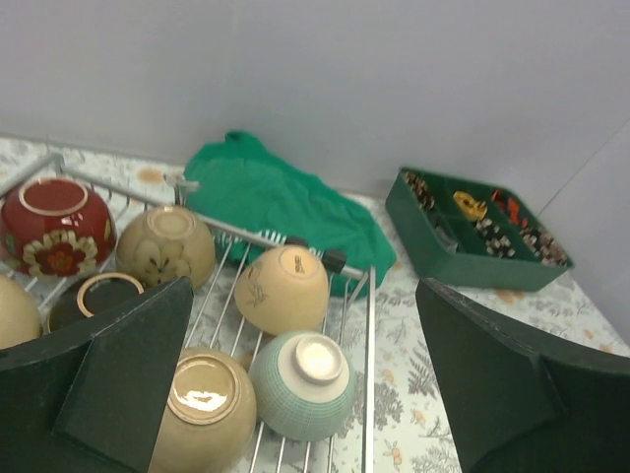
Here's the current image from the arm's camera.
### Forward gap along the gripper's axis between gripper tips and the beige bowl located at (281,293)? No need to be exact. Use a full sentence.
Along the gripper's pointing direction, the beige bowl located at (281,293) lies ahead of the fingertips by 14 centimeters.

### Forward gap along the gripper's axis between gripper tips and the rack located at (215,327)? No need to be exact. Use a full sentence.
Along the gripper's pointing direction, the rack located at (215,327) lies ahead of the fingertips by 13 centimeters.

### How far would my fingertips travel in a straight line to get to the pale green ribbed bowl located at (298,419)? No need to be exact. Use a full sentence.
The Euclidean distance from the gripper fingertips to the pale green ribbed bowl located at (298,419) is 24 centimeters.

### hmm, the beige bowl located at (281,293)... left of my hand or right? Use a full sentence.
The side of the gripper that the beige bowl located at (281,293) is on is the left.

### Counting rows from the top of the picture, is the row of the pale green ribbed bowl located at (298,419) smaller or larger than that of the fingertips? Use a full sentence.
The row number is larger for the pale green ribbed bowl located at (298,419).

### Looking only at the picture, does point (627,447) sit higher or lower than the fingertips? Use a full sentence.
Point (627,447) is lower in the picture.

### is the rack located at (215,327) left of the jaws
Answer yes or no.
Yes

